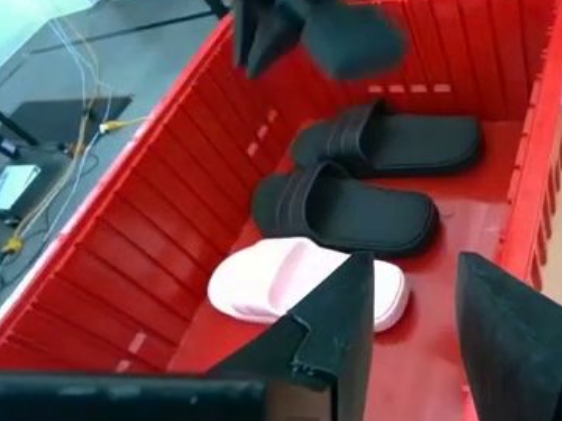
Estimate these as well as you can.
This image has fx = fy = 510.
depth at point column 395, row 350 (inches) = 20.3
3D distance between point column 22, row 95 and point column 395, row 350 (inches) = 182.7
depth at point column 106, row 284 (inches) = 22.5
